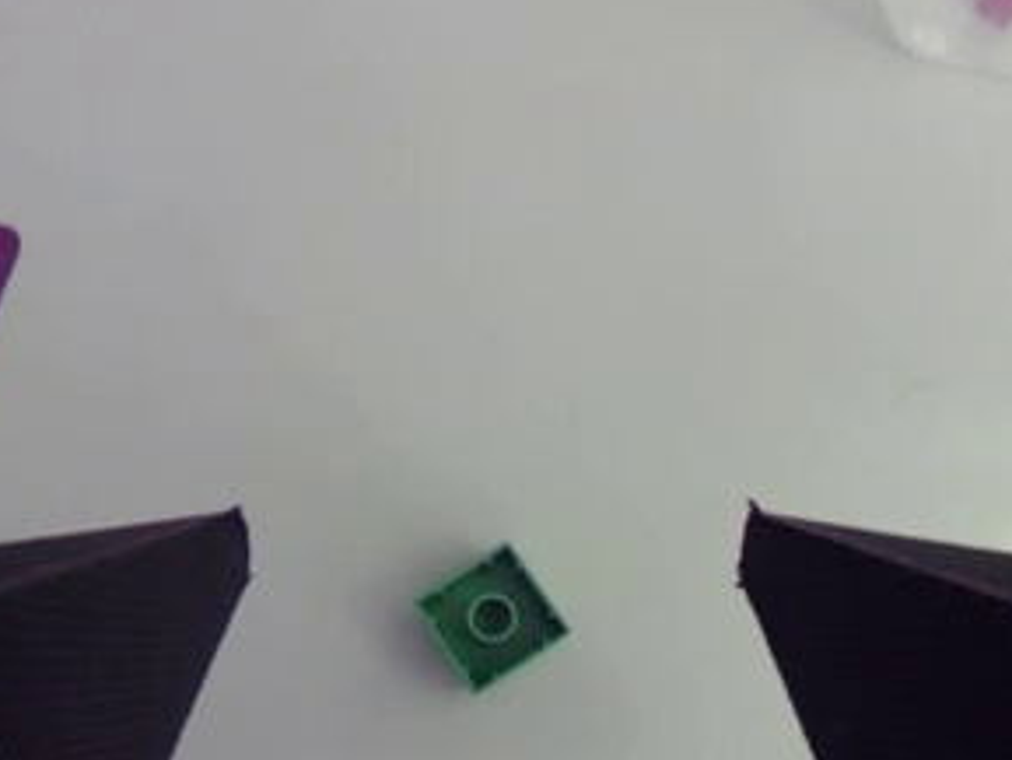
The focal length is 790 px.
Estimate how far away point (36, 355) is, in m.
0.257
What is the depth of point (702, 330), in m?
0.264
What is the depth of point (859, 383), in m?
0.256
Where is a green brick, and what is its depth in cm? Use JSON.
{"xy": [491, 614], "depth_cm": 22.3}
